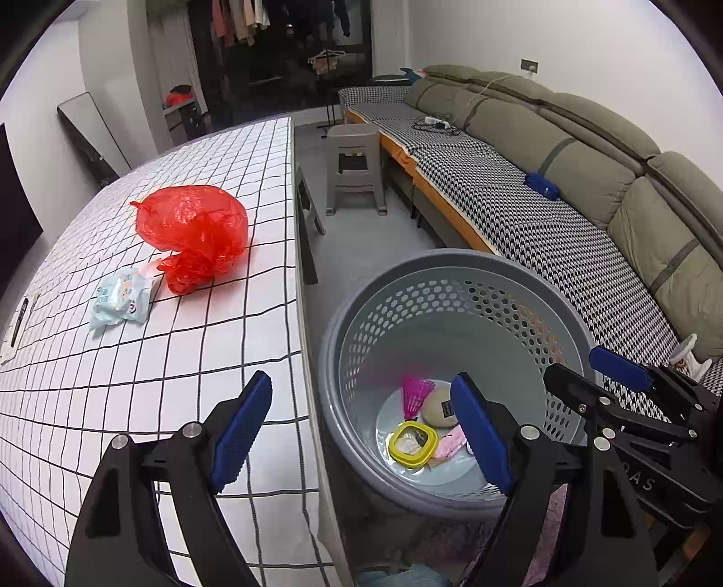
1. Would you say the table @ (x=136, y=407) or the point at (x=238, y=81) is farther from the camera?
the point at (x=238, y=81)
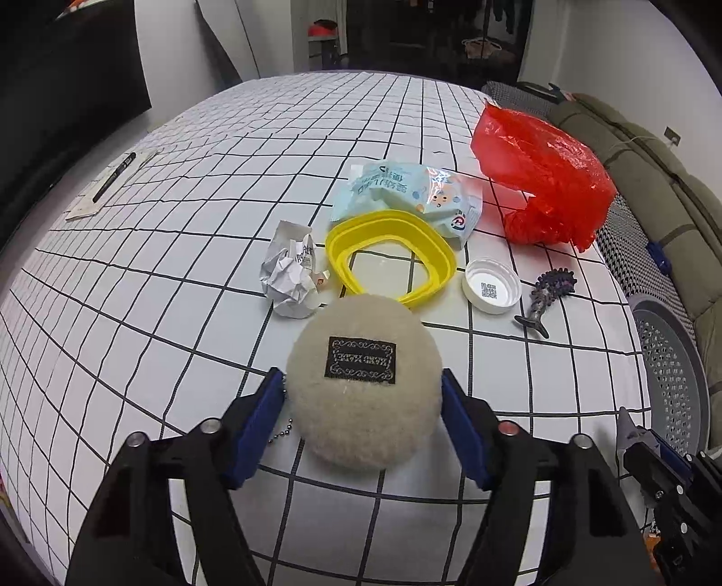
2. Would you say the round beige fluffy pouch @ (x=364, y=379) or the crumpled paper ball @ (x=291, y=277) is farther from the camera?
the crumpled paper ball
